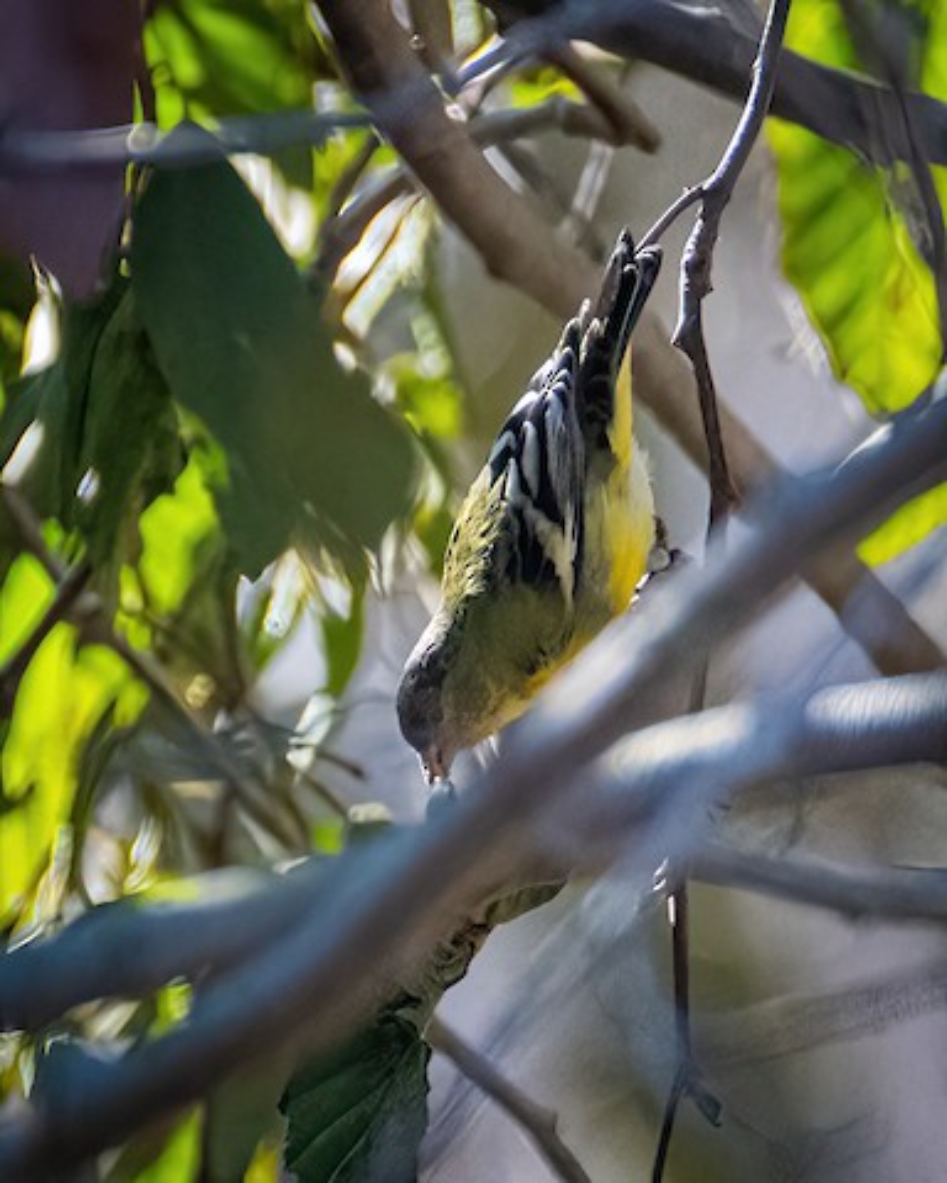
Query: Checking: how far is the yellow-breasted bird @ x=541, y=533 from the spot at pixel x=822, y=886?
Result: 21.3 cm
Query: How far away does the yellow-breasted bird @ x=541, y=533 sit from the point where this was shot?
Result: 54.7 cm
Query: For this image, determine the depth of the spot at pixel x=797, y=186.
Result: 46.6 cm
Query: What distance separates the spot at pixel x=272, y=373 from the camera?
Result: 40.6 cm
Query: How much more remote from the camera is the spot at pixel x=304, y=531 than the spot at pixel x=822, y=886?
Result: 6.7 cm
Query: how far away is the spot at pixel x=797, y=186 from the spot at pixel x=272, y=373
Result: 11.1 cm
